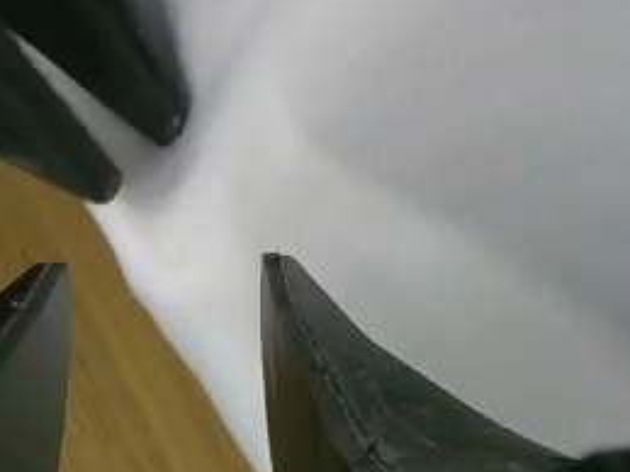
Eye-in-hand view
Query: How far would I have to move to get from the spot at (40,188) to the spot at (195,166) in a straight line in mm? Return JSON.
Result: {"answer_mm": 127}
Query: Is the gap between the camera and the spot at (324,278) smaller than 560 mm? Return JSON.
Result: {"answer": true}
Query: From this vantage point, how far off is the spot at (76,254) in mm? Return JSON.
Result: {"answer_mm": 336}
